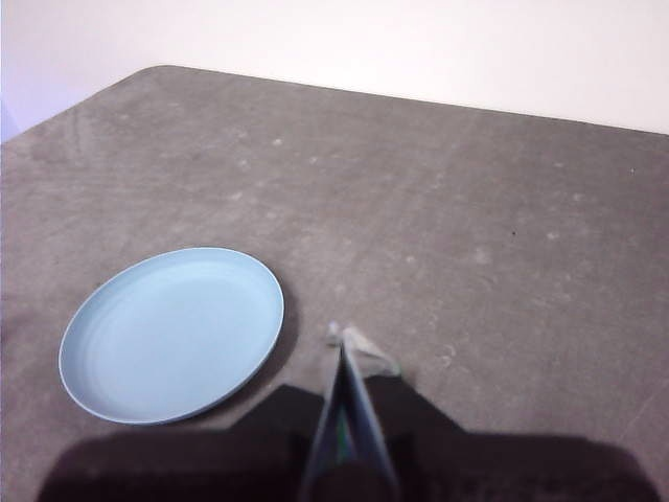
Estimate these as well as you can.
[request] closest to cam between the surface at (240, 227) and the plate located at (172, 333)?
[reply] That's the plate located at (172, 333).
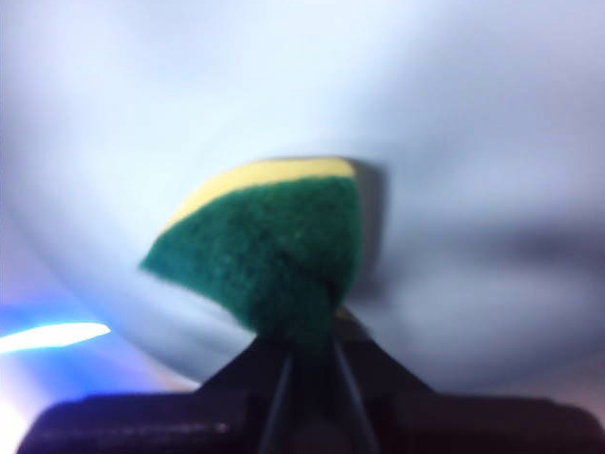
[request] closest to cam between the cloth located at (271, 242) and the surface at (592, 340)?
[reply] That's the cloth located at (271, 242).
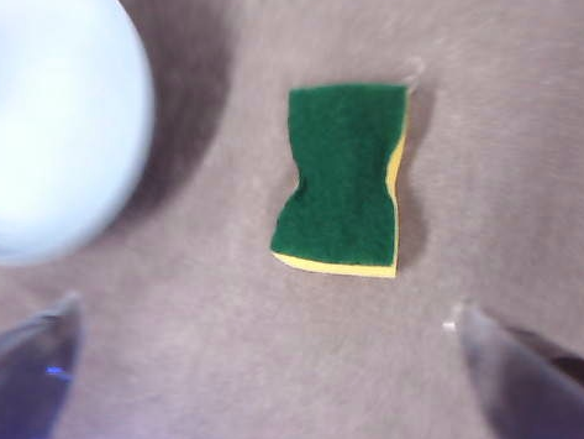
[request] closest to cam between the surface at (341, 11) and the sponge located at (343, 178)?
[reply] That's the sponge located at (343, 178).
